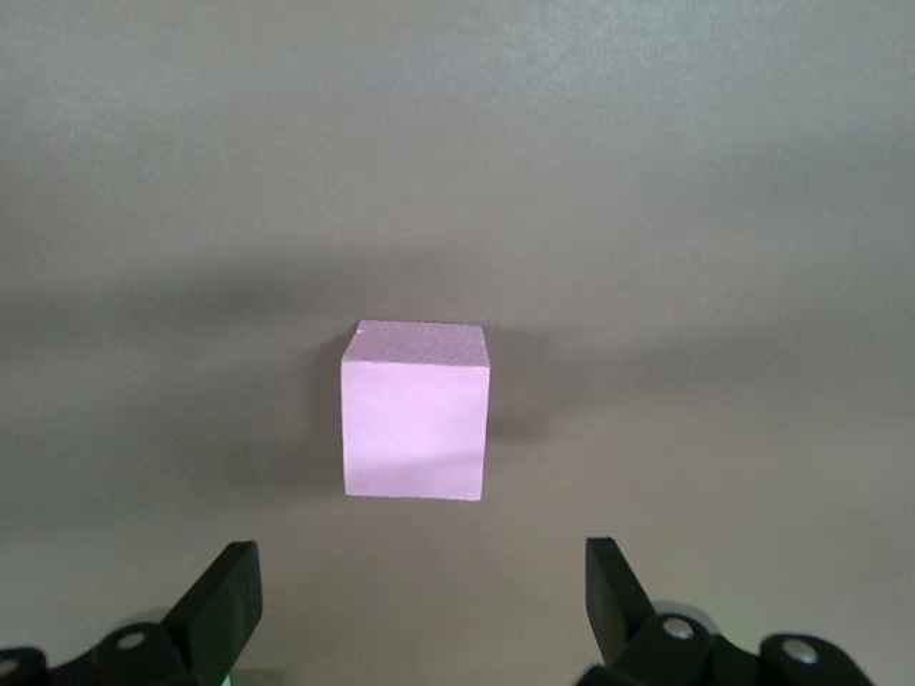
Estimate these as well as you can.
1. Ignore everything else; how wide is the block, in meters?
0.056
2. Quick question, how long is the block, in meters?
0.079
